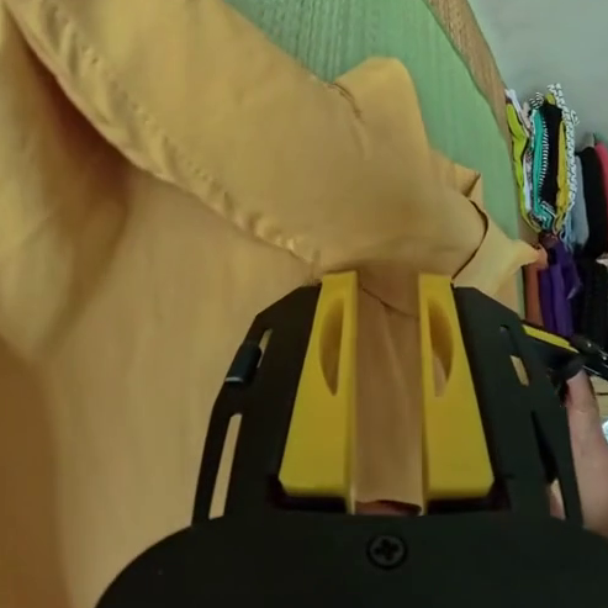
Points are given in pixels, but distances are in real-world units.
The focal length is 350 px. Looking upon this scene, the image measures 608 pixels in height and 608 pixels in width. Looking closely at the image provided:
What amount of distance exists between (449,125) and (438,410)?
1.349 ft

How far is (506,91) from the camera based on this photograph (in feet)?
2.52

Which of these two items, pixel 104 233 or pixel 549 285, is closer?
pixel 104 233

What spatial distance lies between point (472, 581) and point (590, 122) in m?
1.57

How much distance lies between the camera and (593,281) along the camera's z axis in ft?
2.95

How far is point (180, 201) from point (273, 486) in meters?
0.11

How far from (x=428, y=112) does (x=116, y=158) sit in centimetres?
32.8

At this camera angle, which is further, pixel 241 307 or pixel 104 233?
pixel 241 307

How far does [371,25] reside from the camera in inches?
9.33

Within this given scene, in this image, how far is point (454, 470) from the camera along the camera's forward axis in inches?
2.39

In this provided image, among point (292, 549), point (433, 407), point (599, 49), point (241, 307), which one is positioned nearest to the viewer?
point (292, 549)

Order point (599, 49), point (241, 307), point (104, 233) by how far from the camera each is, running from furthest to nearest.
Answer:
1. point (599, 49)
2. point (241, 307)
3. point (104, 233)

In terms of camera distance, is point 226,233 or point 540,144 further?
point 540,144

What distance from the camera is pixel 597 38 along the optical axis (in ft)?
1.74

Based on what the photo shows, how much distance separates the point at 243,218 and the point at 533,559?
0.475 ft

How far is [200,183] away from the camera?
5.01 inches

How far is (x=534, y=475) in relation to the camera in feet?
0.18

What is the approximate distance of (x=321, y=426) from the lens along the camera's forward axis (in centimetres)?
7.5

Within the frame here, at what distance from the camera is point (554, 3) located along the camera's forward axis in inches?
18.73

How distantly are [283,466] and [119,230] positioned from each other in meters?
0.10

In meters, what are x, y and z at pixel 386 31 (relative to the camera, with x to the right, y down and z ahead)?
(0.063, -0.254, 0.256)

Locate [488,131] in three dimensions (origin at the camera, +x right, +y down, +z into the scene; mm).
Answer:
(338, -333, 541)

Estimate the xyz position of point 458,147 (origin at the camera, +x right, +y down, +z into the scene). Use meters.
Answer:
(0.191, -0.203, 0.385)
